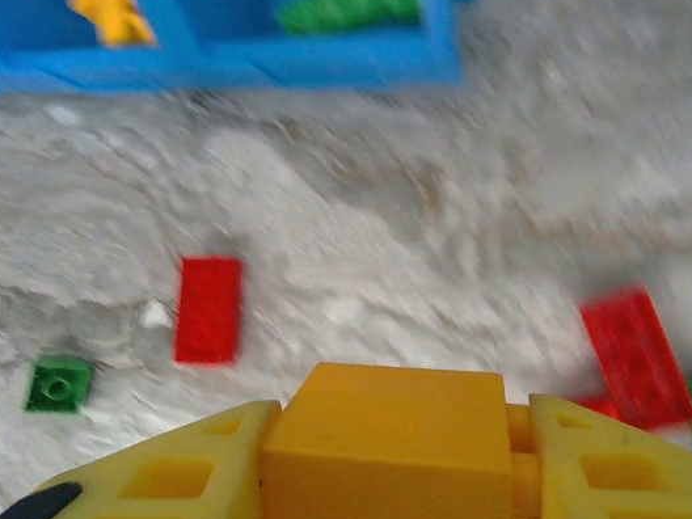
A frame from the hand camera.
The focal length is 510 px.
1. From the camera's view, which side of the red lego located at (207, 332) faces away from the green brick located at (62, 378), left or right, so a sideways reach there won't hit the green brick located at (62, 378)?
Right
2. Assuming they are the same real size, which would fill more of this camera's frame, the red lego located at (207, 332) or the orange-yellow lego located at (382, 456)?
The orange-yellow lego
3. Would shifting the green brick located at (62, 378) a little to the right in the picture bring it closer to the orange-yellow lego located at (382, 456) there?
Yes
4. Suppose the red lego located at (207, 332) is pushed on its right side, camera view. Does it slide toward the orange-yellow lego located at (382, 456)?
No
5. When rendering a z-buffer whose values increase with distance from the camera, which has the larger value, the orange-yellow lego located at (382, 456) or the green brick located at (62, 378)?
The green brick
